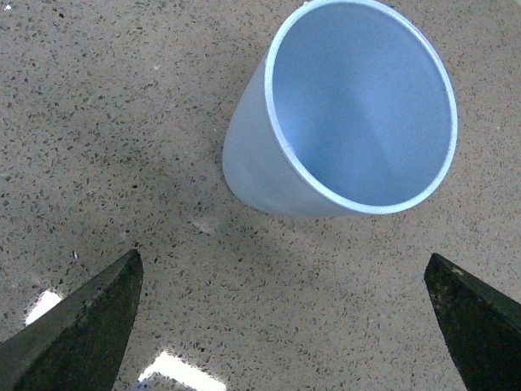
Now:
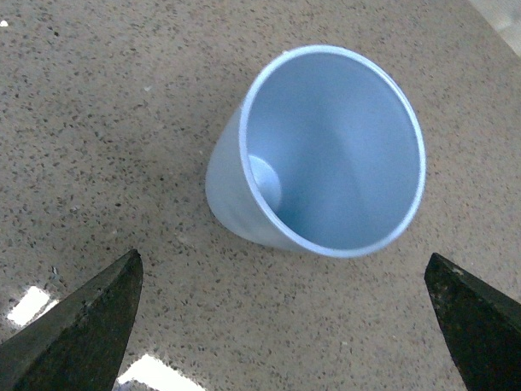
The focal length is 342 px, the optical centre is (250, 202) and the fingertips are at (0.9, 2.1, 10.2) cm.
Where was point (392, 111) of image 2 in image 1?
[418, 64]
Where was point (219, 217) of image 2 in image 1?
[239, 192]
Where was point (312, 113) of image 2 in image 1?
[330, 77]
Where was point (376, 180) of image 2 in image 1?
[403, 141]
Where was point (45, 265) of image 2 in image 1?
[66, 250]
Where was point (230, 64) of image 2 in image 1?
[238, 39]
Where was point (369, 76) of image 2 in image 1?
[391, 26]
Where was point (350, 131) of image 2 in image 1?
[372, 92]
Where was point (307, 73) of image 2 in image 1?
[326, 27]
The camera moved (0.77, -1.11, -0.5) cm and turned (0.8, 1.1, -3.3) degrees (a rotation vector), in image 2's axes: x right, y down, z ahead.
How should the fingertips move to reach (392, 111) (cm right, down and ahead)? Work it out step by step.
In image 1: (418, 64)
Lens distortion: small
With the camera's turn undone = (418, 64) rotated by (-0.8, -1.1, 3.3) degrees = (416, 80)
Parallax in y = 80 − 111 = -31 px
Pixels from centre = 80 − 202 = -122 px
Depth = (focal length × move down − pixels from centre × move ahead) / parallax = (342 × (-1.11) − (-122) × (-0.5)) / (-31) = (-379.62 − 61) / (-31) = -440.62 / (-31) = 14.2 cm
Right of the camera = (x − centre x) × depth / focal length = (392 − 250) × 14.2 / 342 = 5.9 cm
Down from the camera = (y − centre y) × depth / focal length = (111 − 202) × 14.2 / 342 = -3.8 cm
From the fingertips = (right, down, depth) − fingertips = (5.9, -3.8, 14.2) − (0.9, 2.1, 10.2) = (5.0, -5.9, 4.0) cm
Between the fingers? no
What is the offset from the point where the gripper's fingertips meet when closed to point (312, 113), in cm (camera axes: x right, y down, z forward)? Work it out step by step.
In image 1: (330, 77)
Lens distortion: small
With the camera's turn undone = (330, 77) rotated by (-0.8, -1.1, 3.3) degrees = (330, 87)
Parallax in y = 87 − 113 = -26 px
Pixels from centre = 87 − 202 = -115 px
Depth = (focal length × move down − pixels from centre × move ahead) / parallax = (342 × (-1.11) − (-115) × (-0.5)) / (-26) = (-379.62 − 57.5) / (-26) = -437.12 / (-26) = 16.8 cm
Right of the camera = (x − centre x) × depth / focal length = (312 − 250) × 16.8 / 342 = 3.0 cm
Down from the camera = (y − centre y) × depth / focal length = (113 − 202) × 16.8 / 342 = -4.4 cm
From the fingertips = (right, down, depth) − fingertips = (3.0, -4.4, 16.8) − (0.9, 2.1, 10.2) = (2.1, -6.5, 6.6) cm
Between the fingers? no
